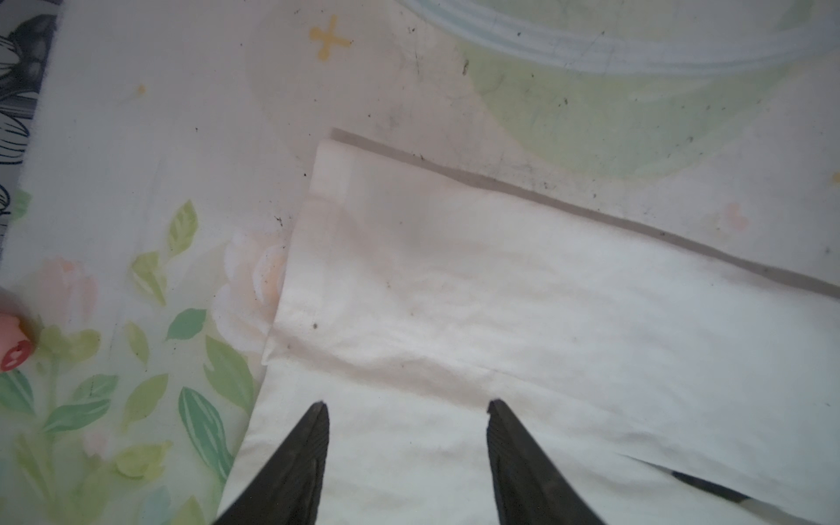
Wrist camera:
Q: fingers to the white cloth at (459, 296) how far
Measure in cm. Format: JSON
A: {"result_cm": 8.6}
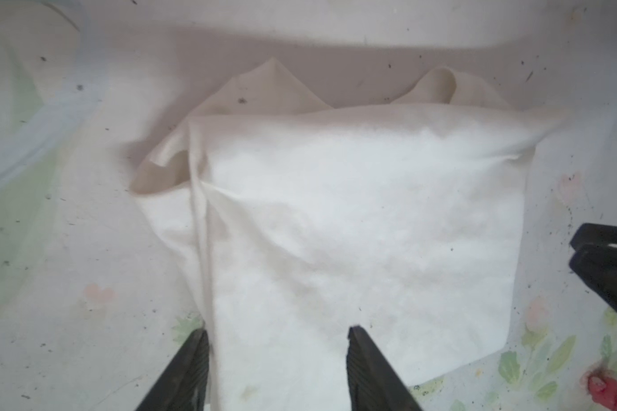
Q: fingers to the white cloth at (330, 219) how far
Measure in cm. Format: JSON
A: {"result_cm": 9.8}
